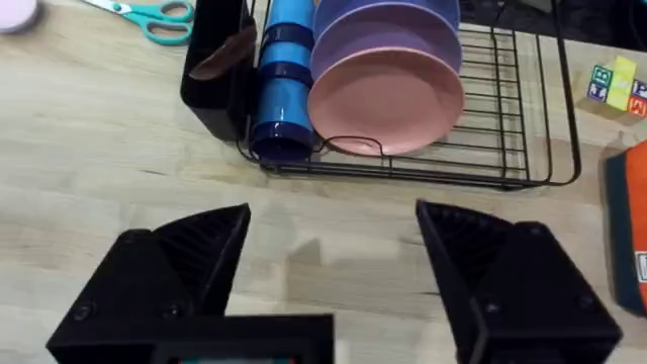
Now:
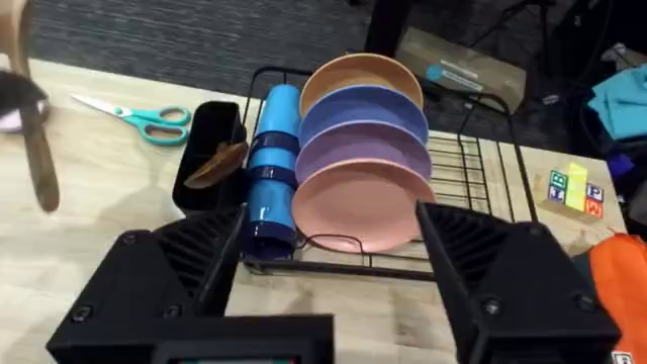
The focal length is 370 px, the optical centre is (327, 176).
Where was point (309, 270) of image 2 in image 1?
[327, 174]
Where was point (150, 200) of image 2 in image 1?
[160, 104]
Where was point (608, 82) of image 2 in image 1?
out of view
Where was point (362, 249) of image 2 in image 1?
[382, 151]
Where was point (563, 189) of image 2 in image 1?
[606, 86]
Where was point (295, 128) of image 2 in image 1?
[309, 18]
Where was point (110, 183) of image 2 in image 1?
[118, 86]
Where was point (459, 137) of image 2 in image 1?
[492, 29]
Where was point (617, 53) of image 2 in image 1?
out of view
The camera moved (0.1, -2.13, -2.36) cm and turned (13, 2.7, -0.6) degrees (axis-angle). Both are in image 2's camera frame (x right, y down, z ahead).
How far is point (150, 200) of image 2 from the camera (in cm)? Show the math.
In image 1: (160, 104)
Lens distortion: small
Corrected for the turn = (160, 104) rotated by (-13, -2.7, 0.6) degrees = (142, 186)
Parallax in y = 186 - 200 = -14 px
Pixels from centre = 186 - 176 = 10 px
Depth = (focal length * move down - pixels from centre * move ahead) / parallax = (370 * (-2.13) - 10 * (-2.36)) / (-14) = (-788.1 - (-23.6)) / (-14) = -764.5 / (-14) = 54.6 cm
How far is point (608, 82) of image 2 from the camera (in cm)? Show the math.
In image 1: out of view, so can't triangulate
Depth by eye: about 183.7 cm
